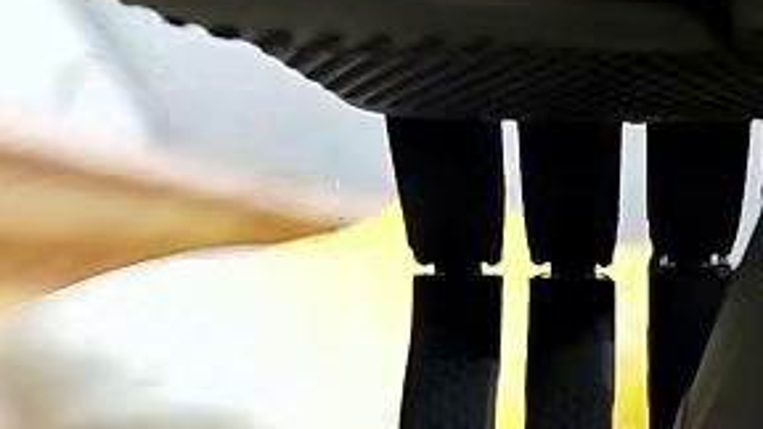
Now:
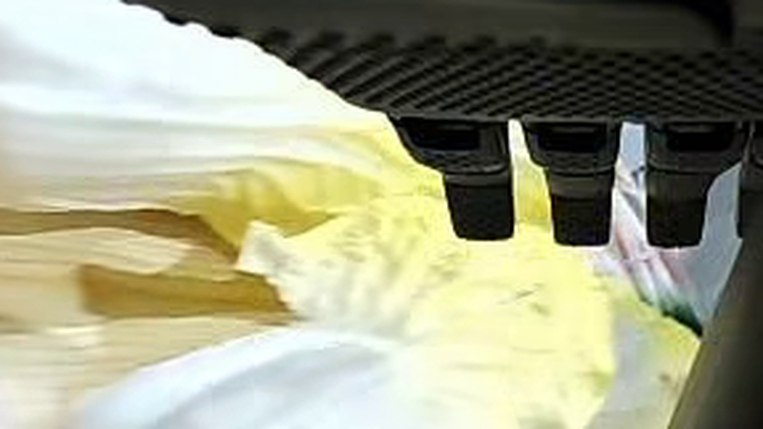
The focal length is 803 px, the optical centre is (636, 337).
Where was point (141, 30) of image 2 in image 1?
[333, 339]
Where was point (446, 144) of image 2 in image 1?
on the gripper
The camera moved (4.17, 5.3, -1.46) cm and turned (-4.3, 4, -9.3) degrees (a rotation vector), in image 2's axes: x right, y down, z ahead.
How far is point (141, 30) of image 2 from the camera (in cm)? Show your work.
Match in image 1: (333, 339)
Lens distortion: small
Corrected for the turn = (333, 339) rotated by (4.3, -4, 9.3) degrees = (274, 223)
Disparity in y = 223 - 30 = 193 px
Pixels from centre = 223 - 337 = -114 px
Depth = (focal length * move down - pixels from centre * move ahead) / disparity = (803 * 5.3 - (-114) * (-1.46)) / 193 = (4255.9 - 166.44) / 193 = 4089.46 / 193 = 21.2 cm
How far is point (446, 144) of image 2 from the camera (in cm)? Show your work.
Match in image 1: it moves with the camera, so can't triangulate
Depth ≈ 12.1 cm
